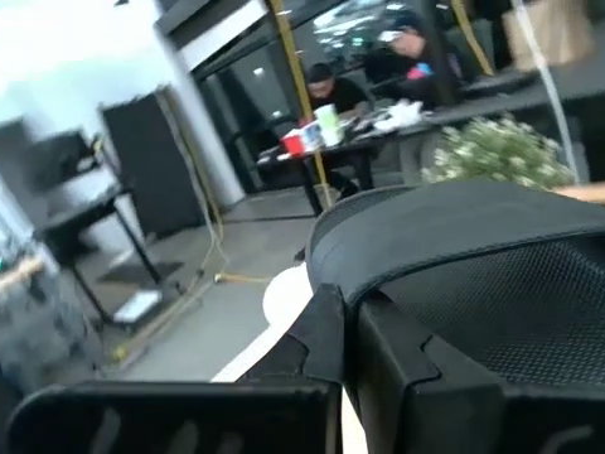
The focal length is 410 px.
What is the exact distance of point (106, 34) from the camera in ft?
13.609

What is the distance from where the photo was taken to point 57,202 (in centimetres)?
327.3

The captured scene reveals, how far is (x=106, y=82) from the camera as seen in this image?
411.7 cm

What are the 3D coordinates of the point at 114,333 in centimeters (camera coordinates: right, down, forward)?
(-142.2, 80.6, 308.3)

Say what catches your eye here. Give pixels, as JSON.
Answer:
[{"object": "mesh strap", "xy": [532, 296]}]

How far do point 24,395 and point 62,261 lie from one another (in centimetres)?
115.1

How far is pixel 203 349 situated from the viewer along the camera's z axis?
247.0 cm

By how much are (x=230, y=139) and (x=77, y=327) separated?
2751 millimetres

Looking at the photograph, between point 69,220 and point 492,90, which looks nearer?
point 492,90

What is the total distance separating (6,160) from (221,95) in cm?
221.6

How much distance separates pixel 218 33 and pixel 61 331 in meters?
3.237

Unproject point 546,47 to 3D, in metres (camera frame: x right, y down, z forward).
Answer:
(0.632, -0.465, 1.041)

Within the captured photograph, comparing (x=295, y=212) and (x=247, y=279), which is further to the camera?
(x=295, y=212)

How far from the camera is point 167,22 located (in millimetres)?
4488

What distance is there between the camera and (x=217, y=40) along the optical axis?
14.336ft

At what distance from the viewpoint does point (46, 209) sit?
3.235 meters

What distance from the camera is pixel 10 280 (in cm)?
247.2
